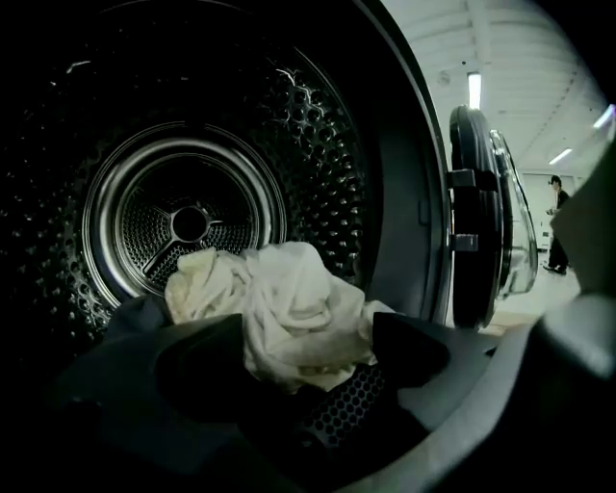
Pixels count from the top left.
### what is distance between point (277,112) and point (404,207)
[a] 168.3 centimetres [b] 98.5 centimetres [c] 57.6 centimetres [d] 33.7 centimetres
d

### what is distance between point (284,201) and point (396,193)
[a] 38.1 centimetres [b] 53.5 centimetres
a

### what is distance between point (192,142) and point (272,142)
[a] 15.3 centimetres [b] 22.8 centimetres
b

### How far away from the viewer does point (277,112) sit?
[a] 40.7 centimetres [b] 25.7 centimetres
b

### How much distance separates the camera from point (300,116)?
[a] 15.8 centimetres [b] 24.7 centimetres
b

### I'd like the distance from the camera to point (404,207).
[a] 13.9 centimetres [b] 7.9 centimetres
a

